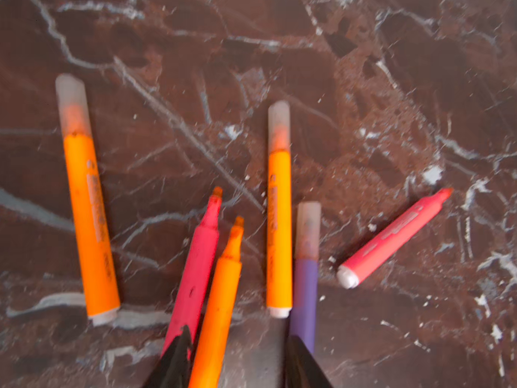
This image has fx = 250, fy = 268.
<question>Going by the image alone, is the uncapped orange pen located at (217, 313) on the right or the left of the purple pen located at (305, 279)?</question>
<answer>left</answer>
<question>Would a person carrying the uncapped red-pink pen located at (197, 266) over to the purple pen located at (305, 279) have to move it toward the right or the left side of the photo?</question>
<answer>right</answer>
<question>Would the gripper's fingertips be short of the purple pen located at (305, 279) after a 10cm push forward? Reply YES or NO.</question>
<answer>NO</answer>
<question>Is advancing the gripper 2cm too little to take its fingertips up to the uncapped orange pen located at (217, 313)? Reply YES or NO.</question>
<answer>YES</answer>
